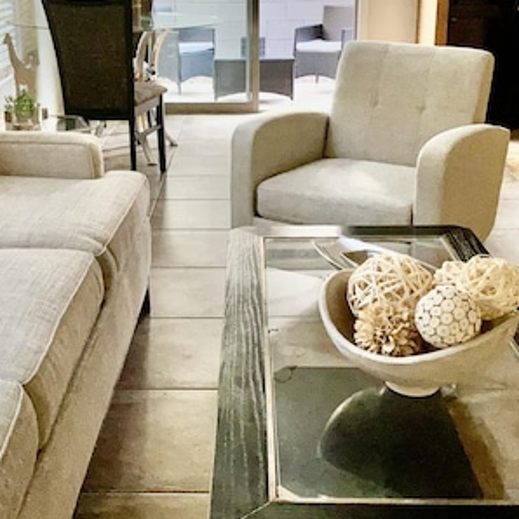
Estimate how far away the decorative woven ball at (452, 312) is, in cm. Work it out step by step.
Edges: (413, 318), (482, 318)
Actual size ≈ 10.5 cm
Size in pixels = 482 - 413 = 69 px
Focal length ≈ 820 px
Distance = focal length × actual size / size in pixels = 820 × 10.5 / 69 = 124.8 cm
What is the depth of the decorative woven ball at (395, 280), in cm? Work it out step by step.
Edges: (347, 283), (433, 283)
Actual size ≈ 14.0 cm
Size in pixels = 433 - 347 = 86 px
Distance = focal length × actual size / size in pixels = 820 × 14.0 / 86 = 133.5 cm
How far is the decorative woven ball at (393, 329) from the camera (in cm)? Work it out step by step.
Edges: (353, 340), (423, 340)
Actual size ≈ 10.9 cm
Size in pixels = 423 - 353 = 70 px
Distance = focal length × actual size / size in pixels = 820 × 10.9 / 70 = 127.7 cm
